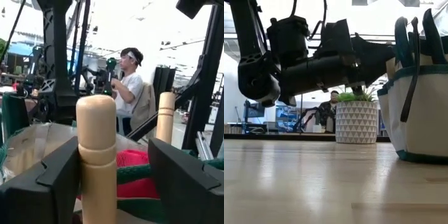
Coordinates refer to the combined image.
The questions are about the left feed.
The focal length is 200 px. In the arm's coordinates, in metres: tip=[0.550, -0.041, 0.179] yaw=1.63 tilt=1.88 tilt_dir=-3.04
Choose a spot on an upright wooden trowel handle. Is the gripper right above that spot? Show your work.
Upright wooden trowel handle: pixel (96, 143)
Spot straight below the gripper: (112, 170)
Offset right in the picture ≈ -0.011 m
Offset up in the picture ≈ -0.024 m (as if seen from straight overhead; perspective puts the point's pixel above the landing spot)
Picture right, in the arm's axes = (cos(yaw), sin(yaw)) = (cos(1.63), sin(1.63)) = (-0.059, 0.998)
Picture up, in the arm's axes = (-sin(yaw), cos(yaw)) = (-0.998, -0.059)
Move = offset right · picture right + offset up · picture up = -0.011 · (-0.059, 0.998) + (-0.024) · (-0.998, -0.059) = (0.025, -0.010) m
Target = tip + move = (0.550, -0.041) + (0.025, -0.010) = (0.575, -0.051) m
Distance to move = √(0.025² + (-0.010)²) = 0.027 m
Lined up (within 0.02 m)? 0.027 ≥ 0.02, so no
